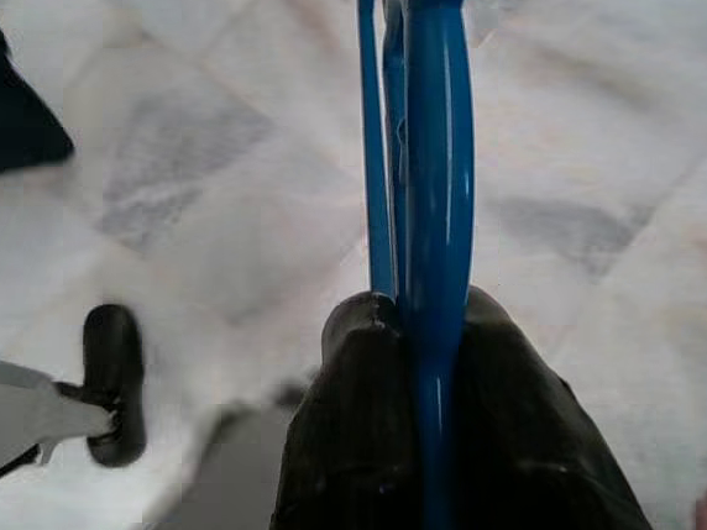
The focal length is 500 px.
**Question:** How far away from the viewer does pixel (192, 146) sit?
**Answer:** ~65.9 centimeters

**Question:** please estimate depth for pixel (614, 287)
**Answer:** ~64.9 centimeters

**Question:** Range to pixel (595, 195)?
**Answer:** ~66.9 centimeters

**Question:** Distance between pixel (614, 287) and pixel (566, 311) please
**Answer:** ~7.3 centimeters

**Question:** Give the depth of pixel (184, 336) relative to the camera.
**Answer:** ~62.3 centimeters

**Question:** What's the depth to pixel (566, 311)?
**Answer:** ~64.2 centimeters

